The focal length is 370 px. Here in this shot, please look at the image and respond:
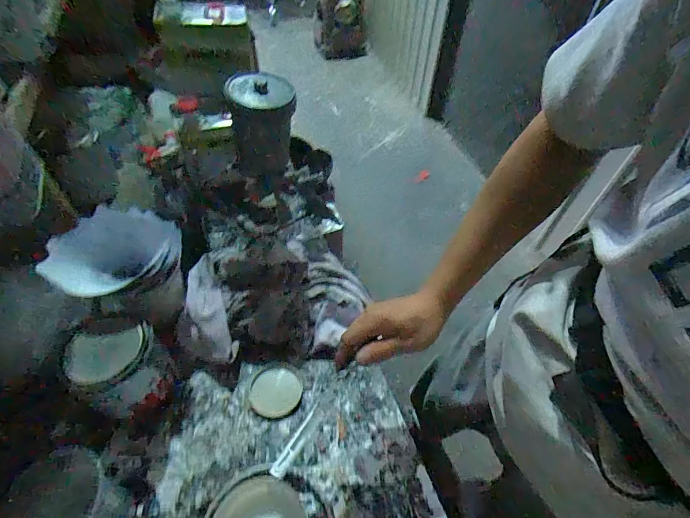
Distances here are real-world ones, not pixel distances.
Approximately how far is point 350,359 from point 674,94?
352 millimetres

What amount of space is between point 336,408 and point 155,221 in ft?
1.236

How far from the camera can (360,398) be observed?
55.8cm

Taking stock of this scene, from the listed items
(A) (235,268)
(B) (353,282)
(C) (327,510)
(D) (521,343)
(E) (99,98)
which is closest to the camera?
(D) (521,343)

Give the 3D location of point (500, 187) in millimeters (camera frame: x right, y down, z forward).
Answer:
(179, -82, 424)

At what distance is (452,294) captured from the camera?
1.398ft

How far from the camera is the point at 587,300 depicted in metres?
0.337

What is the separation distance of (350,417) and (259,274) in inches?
10.24

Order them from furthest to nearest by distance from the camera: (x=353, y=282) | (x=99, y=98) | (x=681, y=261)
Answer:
(x=99, y=98)
(x=353, y=282)
(x=681, y=261)

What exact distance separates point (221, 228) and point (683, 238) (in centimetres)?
64.4

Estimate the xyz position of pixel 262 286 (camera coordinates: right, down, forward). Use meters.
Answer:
(-0.133, 0.044, 0.591)

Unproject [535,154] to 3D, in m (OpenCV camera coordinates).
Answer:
(0.208, -0.114, 0.400)

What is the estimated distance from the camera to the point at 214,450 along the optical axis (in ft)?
1.643

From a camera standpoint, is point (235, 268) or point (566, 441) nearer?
point (566, 441)

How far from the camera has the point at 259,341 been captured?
57.9 centimetres

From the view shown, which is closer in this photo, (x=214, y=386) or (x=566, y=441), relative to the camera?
(x=566, y=441)

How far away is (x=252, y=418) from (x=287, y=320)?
6.04 inches

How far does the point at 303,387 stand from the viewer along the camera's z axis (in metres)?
0.563

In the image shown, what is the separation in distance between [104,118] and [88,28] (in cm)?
17.6

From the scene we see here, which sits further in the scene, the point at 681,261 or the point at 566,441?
the point at 566,441

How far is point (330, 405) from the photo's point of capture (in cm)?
54.8

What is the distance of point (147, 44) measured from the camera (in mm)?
756

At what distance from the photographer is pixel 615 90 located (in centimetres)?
27.7
